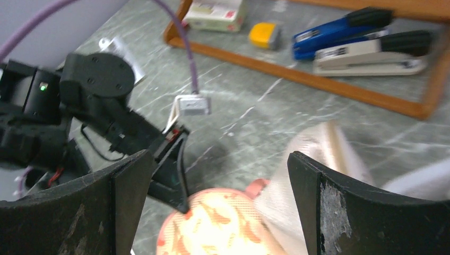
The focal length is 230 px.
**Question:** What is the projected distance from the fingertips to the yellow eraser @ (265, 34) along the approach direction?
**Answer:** 318 millimeters ahead.

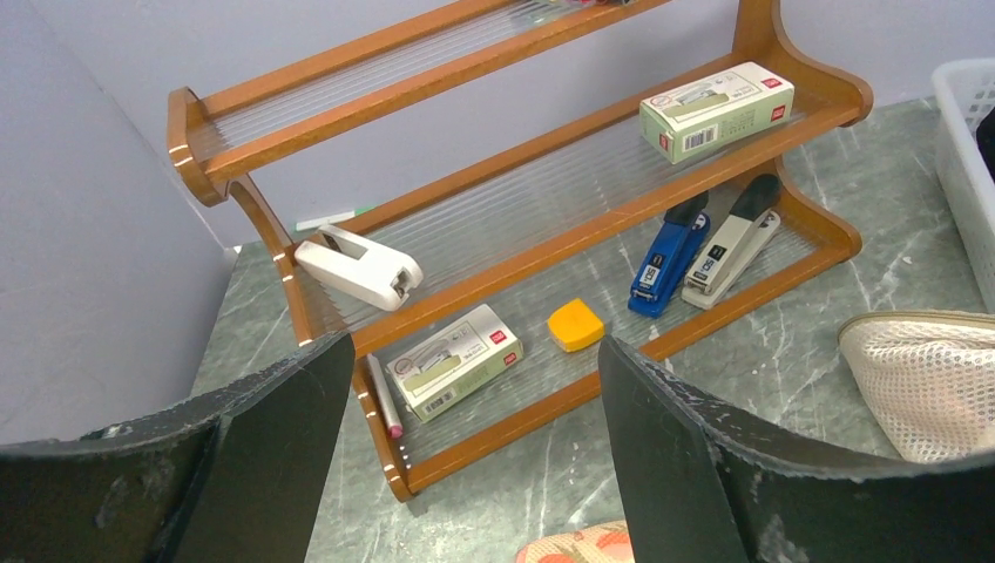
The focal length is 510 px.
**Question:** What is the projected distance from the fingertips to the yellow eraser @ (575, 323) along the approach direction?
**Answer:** 193 millimeters ahead.

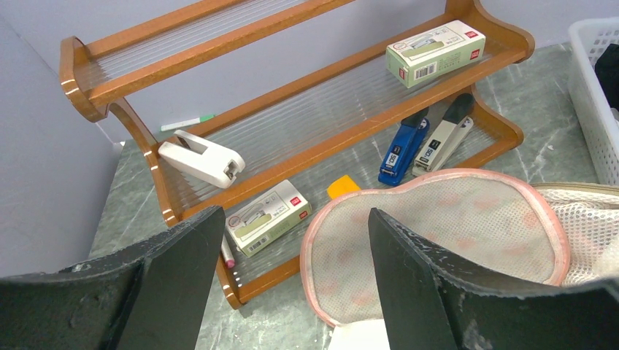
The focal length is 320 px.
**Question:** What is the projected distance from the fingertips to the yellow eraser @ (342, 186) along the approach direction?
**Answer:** 205 millimeters ahead.

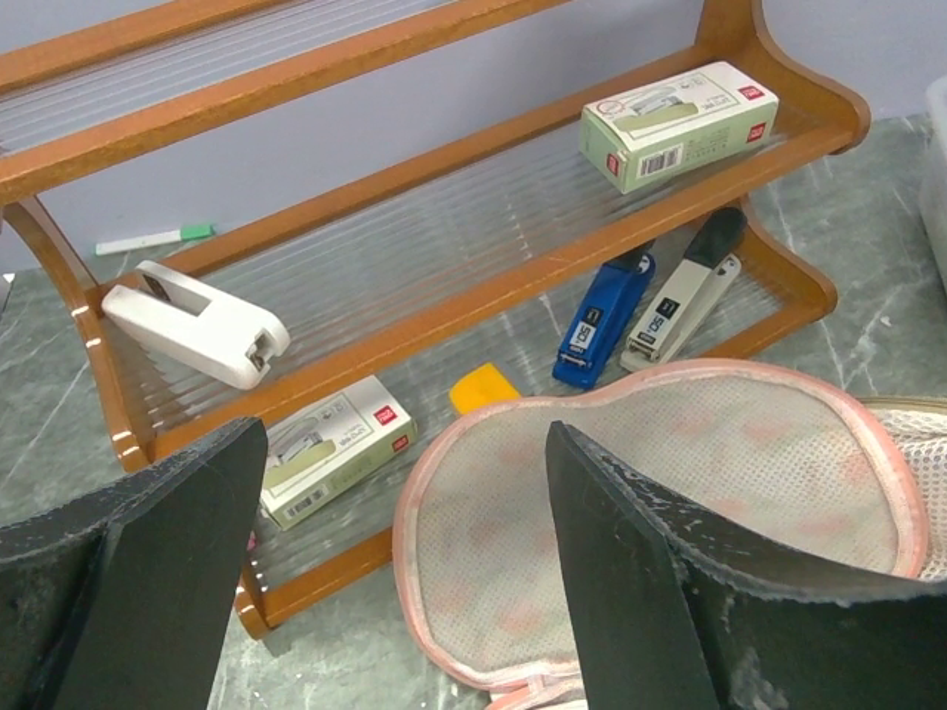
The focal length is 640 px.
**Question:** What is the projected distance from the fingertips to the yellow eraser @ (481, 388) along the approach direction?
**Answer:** 196 millimeters ahead.

